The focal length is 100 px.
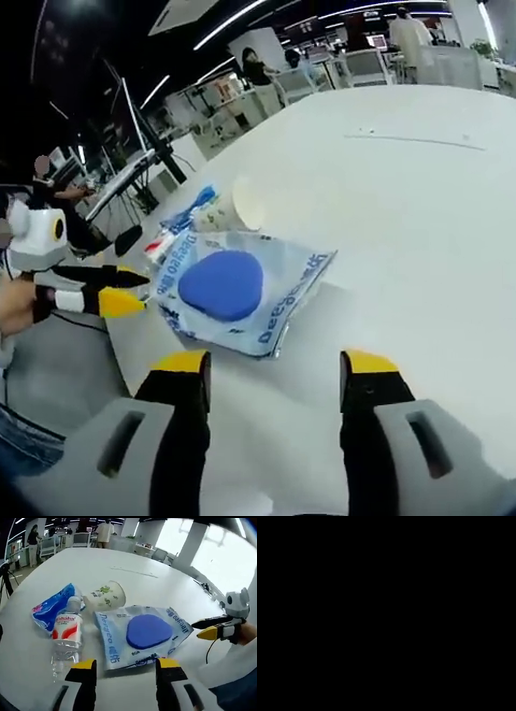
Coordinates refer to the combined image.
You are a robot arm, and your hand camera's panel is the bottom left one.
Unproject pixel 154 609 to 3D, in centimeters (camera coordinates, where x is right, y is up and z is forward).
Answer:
(6.7, 1.3, 24.2)

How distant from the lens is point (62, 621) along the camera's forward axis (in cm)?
12.4

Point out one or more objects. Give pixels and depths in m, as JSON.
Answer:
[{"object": "pouch", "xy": [143, 634], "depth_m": 0.175}, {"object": "bottle", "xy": [66, 639], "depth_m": 0.109}]

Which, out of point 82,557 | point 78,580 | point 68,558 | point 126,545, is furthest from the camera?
point 126,545

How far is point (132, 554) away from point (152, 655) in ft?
3.305

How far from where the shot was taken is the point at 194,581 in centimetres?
109.5

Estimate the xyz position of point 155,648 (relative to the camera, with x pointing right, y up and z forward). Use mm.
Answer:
(50, -62, 164)

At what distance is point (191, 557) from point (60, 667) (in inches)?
129.86

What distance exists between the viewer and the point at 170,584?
534 mm

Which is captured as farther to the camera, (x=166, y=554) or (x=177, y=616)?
(x=166, y=554)

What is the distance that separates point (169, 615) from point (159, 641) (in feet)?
0.331

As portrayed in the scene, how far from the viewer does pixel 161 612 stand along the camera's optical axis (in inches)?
9.61

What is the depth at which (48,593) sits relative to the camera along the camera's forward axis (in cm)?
22.1

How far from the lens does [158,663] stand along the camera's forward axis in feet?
0.319

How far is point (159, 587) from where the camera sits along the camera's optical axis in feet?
1.454

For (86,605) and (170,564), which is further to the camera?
(170,564)

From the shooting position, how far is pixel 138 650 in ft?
0.511

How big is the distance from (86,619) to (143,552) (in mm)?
3653
